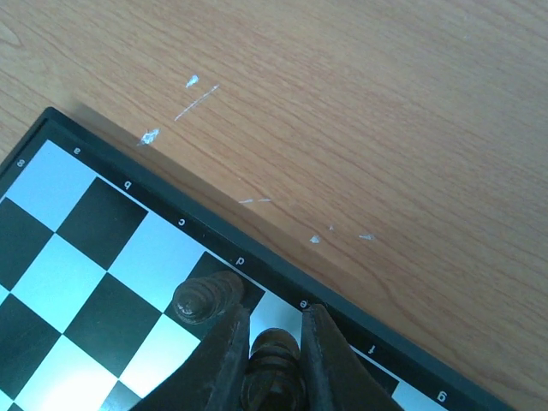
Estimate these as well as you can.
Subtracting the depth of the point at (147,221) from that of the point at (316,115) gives 0.02 m.
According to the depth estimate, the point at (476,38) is 0.17 m from the camera.
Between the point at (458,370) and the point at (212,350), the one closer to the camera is the point at (212,350).
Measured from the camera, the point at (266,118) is 0.17 m away.
